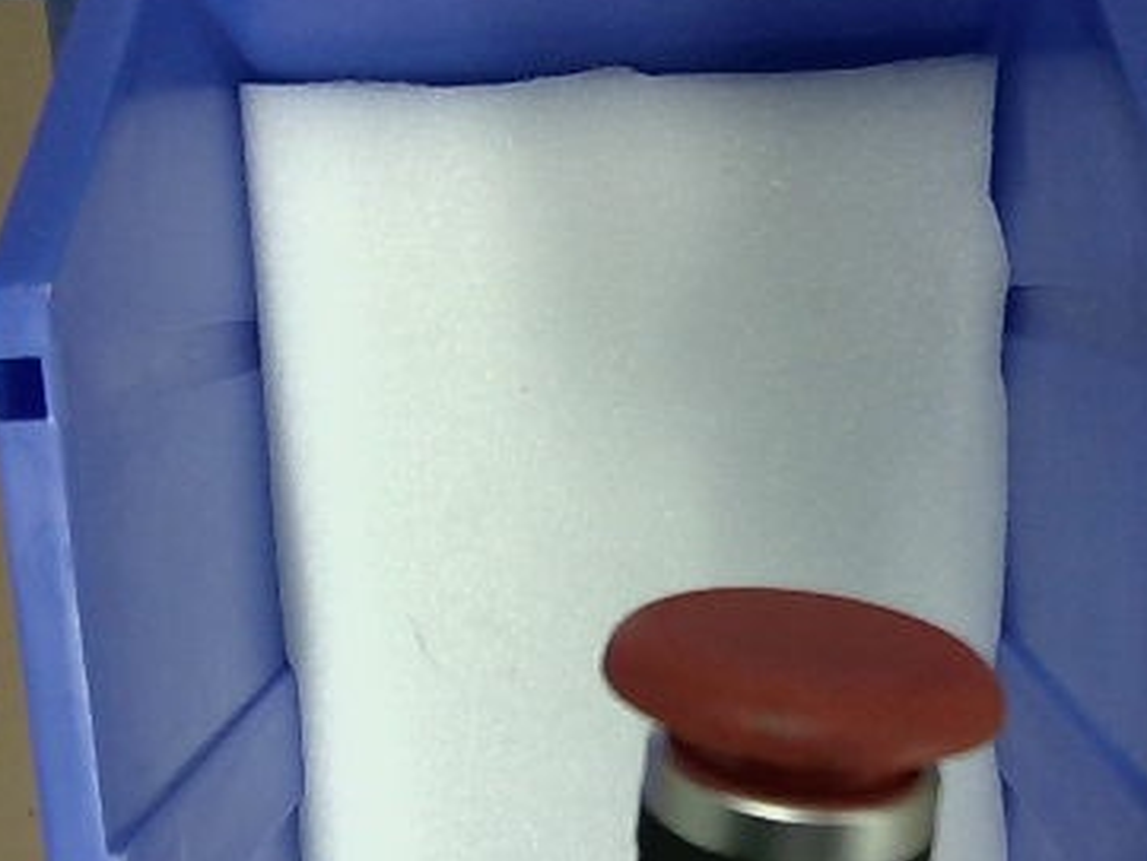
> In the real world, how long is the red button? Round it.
3 cm
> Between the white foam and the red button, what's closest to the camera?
the red button
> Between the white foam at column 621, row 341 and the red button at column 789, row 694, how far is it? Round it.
22 cm
